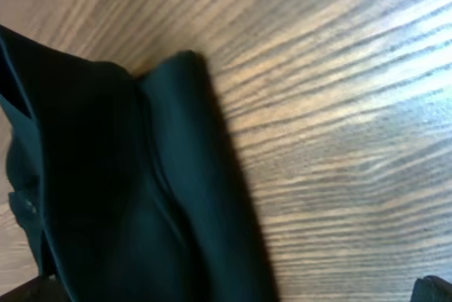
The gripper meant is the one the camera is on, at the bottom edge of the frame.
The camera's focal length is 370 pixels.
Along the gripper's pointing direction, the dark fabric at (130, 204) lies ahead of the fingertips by 9.9 cm.
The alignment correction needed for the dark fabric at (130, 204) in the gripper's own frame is 5.8 cm to the left and 3.4 cm down.
